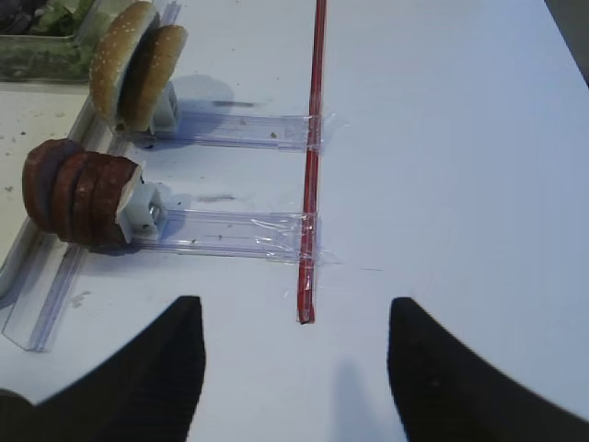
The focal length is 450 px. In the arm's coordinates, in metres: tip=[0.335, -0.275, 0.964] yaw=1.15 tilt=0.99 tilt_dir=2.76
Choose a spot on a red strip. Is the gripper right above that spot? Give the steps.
Red strip: pixel (306, 308)
Where the gripper would land: (312, 437)
Offset right in the image ≈ -0.003 m
Offset up in the image ≈ 0.078 m
Image right, in the arm's axes = (cos(yaw), sin(yaw)) = (cos(1.15), sin(1.15)) = (0.408, 0.913)
Image up, in the arm's axes = (-sin(yaw), cos(yaw)) = (-0.913, 0.408)
Move = offset right · image right + offset up · image up = -0.003 · (0.408, 0.913) + 0.078 · (-0.913, 0.408) = (-0.072, 0.029) m
Target = tip + move = (0.335, -0.275) + (-0.072, 0.029) = (0.263, -0.246) m
Distance to move = √((-0.072)² + 0.029²) = 0.078 m
Lined up (within 0.02 m)? 0.078 ≥ 0.02, so no
